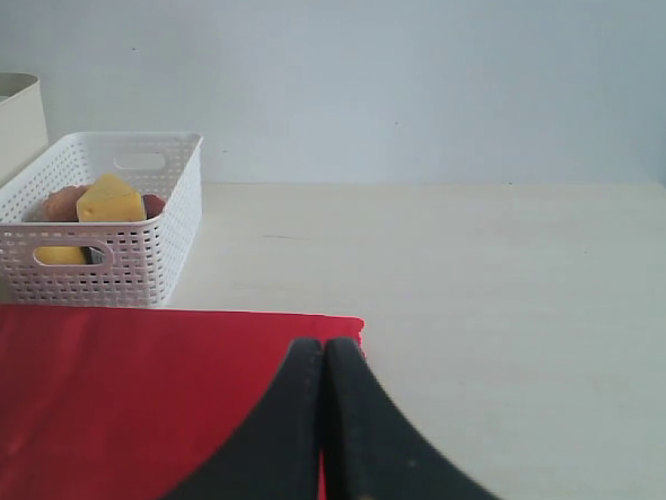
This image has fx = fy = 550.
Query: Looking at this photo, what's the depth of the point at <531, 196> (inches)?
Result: 26.5 inches
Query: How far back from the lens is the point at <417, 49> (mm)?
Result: 617 millimeters
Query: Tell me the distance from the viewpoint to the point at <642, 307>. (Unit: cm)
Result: 48.6 centimeters
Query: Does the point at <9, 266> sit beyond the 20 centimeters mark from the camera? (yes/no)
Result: yes
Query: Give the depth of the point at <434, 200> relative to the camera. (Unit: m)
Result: 0.663 meters
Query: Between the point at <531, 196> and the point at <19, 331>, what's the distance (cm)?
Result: 55.1 centimeters
